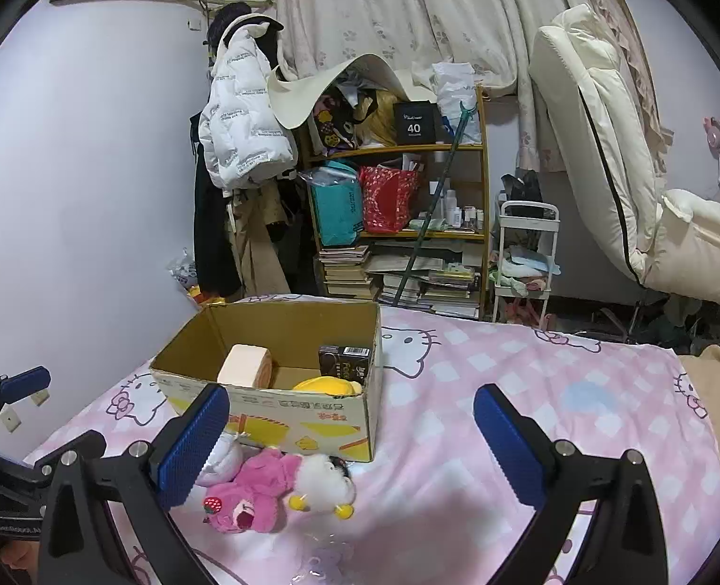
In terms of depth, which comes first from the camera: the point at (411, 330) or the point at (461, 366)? the point at (461, 366)
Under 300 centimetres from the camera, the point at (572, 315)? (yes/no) yes
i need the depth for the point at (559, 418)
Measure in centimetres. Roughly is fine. about 27 centimetres
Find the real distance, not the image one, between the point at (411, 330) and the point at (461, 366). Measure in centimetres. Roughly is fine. about 12 centimetres
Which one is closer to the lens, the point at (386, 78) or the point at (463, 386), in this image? the point at (463, 386)
